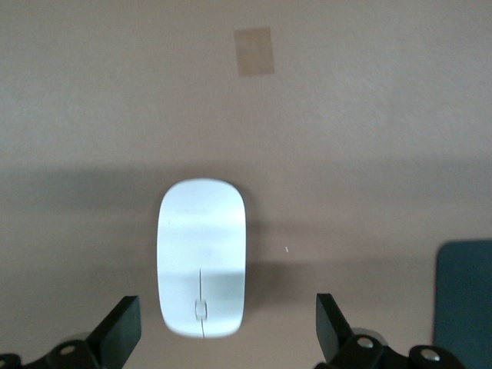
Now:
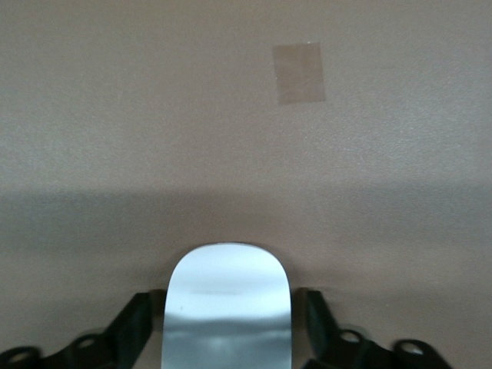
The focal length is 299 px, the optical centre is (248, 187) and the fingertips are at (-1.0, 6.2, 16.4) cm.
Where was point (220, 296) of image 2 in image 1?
[195, 216]
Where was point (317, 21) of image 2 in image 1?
[268, 9]
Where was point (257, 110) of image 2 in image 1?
[223, 80]
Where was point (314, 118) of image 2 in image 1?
[266, 86]
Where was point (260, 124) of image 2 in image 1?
[225, 92]
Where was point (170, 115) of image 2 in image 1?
[157, 86]
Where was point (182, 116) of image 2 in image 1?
[167, 86]
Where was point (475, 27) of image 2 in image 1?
[389, 13]
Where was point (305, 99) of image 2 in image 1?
[259, 72]
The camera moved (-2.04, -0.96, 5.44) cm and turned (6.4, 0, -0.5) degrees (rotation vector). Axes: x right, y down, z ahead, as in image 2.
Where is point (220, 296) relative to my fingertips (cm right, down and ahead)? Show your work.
Match in image 1: (195, 216)
Lens distortion: small
Without the rotation = (195, 216) rotated by (-6.4, 0, 0.5) degrees = (194, 250)
Shift in y = 250 - 296 = -46 px
Pixels from centre = 250 - 187 = 63 px
Depth = (focal length * move down - pixels from centre * move ahead) / shift = (299 * (-0.96) - 63 * 5.44) / (-46) = (-287.04 - 342.72) / (-46) = -629.76 / (-46) = 13.7 cm
Right of the camera = (x - centre x) * depth / focal length = (220 - 248) * 13.7 / 299 = -1.3 cm
Down from the camera = (y - centre y) * depth / focal length = (296 - 187) * 13.7 / 299 = 5.0 cm
From the fingertips = (right, down, depth) - fingertips = (-1.3, 5.0, 13.7) - (-1.0, 6.2, 16.4) = (-0.3, -1.2, -2.7) cm
Would the fingertips close on that exact spot? maybe
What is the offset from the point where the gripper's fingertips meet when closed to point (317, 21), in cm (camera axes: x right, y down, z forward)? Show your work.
Match in image 1: (268, 9)
Lens distortion: small
Without the rotation = (268, 9) rotated by (-6.4, 0, 0.5) degrees = (268, 52)
Shift in x = 268 - 317 = -49 px
Pixels from centre = 268 - 248 = 20 px
Depth = (focal length * move right - pixels from centre * move ahead) / shift = (299 * (-2.04) - 20 * 5.44) / (-49) = (-609.96 - 108.8) / (-49) = -718.76 / (-49) = 14.7 cm
Right of the camera: about 3.5 cm
Down from the camera: about -8.3 cm
From the fingertips = (right, down, depth) - fingertips = (3.5, -8.3, 14.7) - (-1.0, 6.2, 16.4) = (4.5, -14.5, -1.7) cm
Would the fingertips close on that exact spot? no
